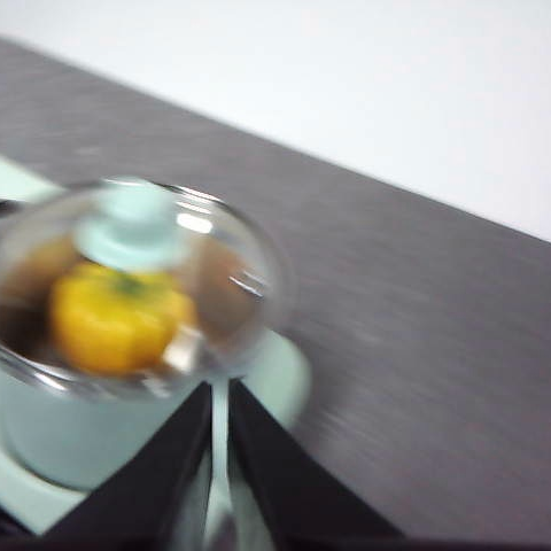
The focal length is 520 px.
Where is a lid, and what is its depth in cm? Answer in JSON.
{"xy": [125, 284], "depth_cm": 30.6}
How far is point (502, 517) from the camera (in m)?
0.34
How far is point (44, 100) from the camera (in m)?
0.77
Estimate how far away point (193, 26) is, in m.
0.72
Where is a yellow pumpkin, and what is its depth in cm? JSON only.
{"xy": [115, 320], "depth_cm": 28.9}
